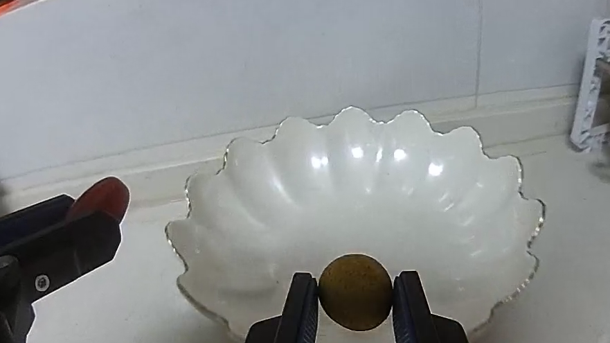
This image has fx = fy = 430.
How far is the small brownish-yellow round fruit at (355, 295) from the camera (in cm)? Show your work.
Real size ≈ 2.2 cm
Endpoints: (355, 254), (355, 330)
Apparent size = 330 - 254 = 76 px
Depth = focal length · real size / apparent size = 430 · 2.2 / 76 = 12.4 cm
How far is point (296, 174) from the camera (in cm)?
41.6
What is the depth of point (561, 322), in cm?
28.5
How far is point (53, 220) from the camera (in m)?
0.122
